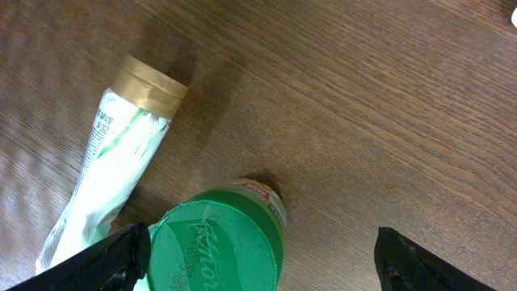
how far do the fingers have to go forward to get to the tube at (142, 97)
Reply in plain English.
0.091 m ahead.
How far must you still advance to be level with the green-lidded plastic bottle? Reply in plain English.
Something like 0.010 m.
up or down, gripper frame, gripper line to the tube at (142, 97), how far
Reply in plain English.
Moving 0.029 m up aligns it.
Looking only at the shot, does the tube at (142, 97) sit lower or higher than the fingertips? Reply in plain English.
The tube at (142, 97) is higher in the shot.
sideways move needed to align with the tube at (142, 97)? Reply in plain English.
0.073 m to the left or so.
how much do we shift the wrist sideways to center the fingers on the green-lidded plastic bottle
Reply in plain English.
Something like 0.015 m to the left.
